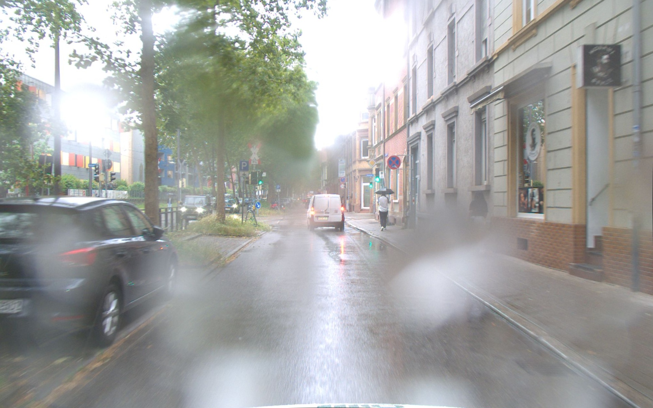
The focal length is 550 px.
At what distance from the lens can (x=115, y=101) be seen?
45.8ft

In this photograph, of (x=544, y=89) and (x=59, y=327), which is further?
(x=544, y=89)

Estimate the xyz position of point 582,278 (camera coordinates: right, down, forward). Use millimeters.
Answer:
(4129, 1233, 9067)

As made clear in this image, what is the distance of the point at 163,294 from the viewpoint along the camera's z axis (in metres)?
7.88

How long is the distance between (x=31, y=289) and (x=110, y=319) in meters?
0.78

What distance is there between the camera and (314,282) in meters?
10.1

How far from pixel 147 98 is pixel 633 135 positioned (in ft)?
30.7

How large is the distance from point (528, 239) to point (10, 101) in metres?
17.7

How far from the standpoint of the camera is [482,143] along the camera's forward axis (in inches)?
614

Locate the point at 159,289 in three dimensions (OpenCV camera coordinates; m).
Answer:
(-2.35, 1.15, 7.47)

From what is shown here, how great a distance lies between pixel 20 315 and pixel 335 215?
895 inches

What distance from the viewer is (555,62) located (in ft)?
35.1

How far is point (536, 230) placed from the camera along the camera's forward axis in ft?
37.3

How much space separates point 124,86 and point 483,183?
9.79 metres

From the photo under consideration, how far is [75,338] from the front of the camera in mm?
4985

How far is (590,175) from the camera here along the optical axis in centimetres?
972

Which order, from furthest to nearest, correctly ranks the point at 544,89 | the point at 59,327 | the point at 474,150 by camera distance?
the point at 474,150, the point at 544,89, the point at 59,327

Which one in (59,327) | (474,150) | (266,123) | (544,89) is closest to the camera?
(59,327)

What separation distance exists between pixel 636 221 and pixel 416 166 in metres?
17.5

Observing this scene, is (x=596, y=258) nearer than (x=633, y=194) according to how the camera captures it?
No

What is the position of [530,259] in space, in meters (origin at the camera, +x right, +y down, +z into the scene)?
(4.21, 1.20, 11.68)

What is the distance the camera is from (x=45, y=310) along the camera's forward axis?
4.92 metres

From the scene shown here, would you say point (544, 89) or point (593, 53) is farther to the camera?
point (544, 89)
